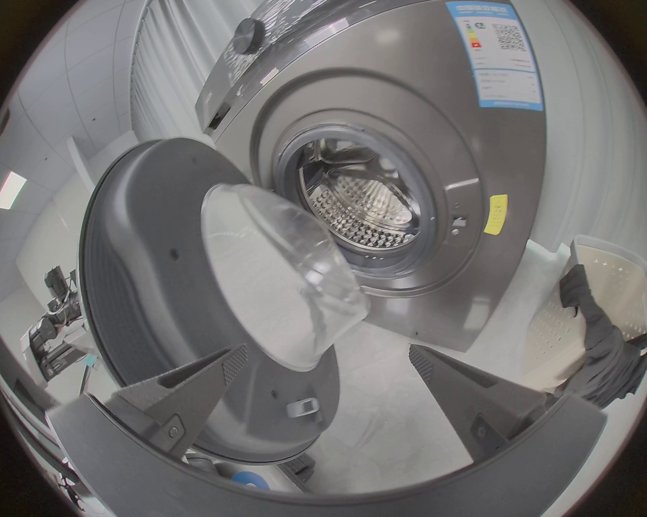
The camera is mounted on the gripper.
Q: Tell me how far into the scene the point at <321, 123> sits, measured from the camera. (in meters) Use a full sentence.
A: The camera sees the point at <321, 123> at a depth of 0.205 m.
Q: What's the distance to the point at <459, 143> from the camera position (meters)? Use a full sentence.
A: The point at <459, 143> sits 0.133 m from the camera.
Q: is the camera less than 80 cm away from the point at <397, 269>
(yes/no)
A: yes
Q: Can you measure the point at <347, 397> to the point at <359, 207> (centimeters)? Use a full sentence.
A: The real-world distance between the point at <347, 397> and the point at <359, 207> is approximately 63.6 cm.
